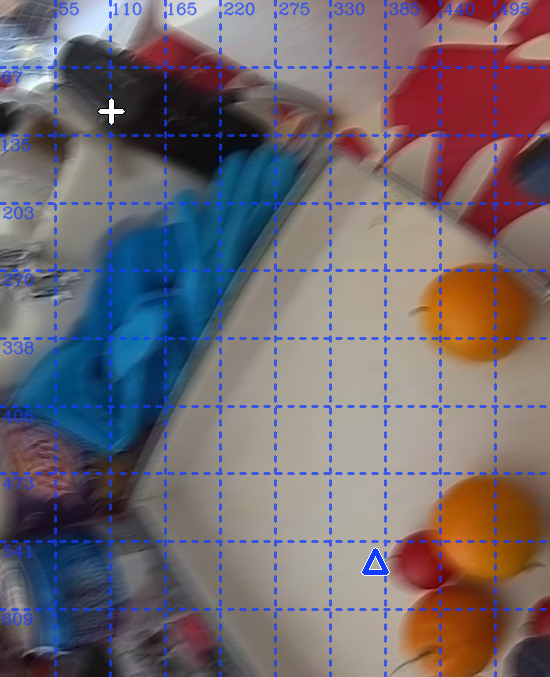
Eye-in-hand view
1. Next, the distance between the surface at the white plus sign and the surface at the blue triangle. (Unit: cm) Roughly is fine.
It's about 24 centimetres.
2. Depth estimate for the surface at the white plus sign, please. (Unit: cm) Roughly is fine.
Looks like 23 centimetres.
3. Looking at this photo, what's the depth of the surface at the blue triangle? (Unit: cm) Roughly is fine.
Looks like 20 centimetres.
